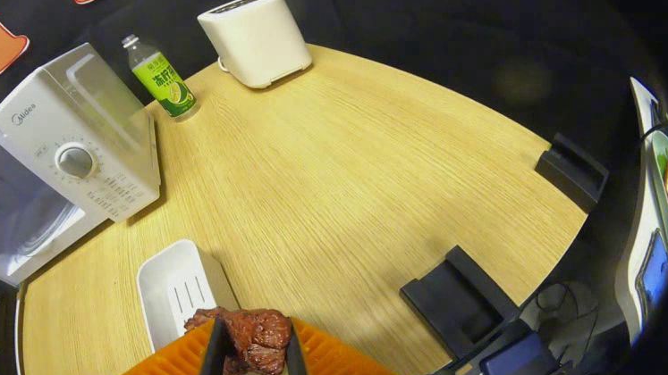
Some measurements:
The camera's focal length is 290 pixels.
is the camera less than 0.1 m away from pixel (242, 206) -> No
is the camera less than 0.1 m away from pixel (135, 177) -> No
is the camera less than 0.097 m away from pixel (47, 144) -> No
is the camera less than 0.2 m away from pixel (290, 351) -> Yes
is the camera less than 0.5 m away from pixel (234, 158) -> Yes
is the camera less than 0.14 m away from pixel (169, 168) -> No
